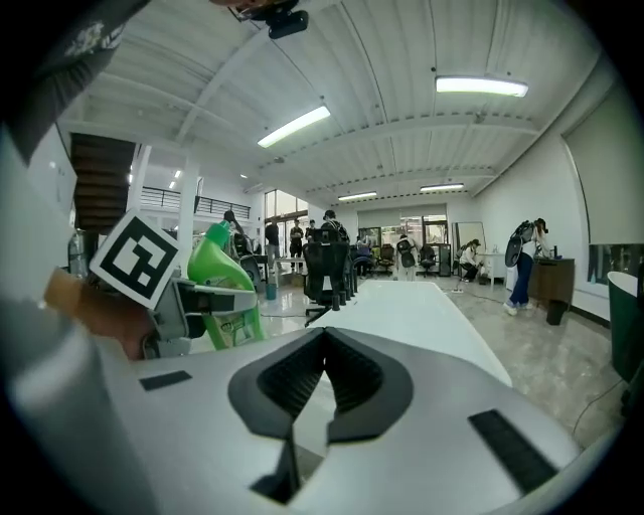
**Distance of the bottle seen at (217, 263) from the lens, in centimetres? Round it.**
19cm.

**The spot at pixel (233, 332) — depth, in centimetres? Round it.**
19cm.

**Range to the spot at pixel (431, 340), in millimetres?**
479mm.

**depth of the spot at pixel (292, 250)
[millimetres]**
5203mm.

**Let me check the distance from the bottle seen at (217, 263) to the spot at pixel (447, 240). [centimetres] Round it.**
570cm.

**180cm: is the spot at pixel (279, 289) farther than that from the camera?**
Yes.

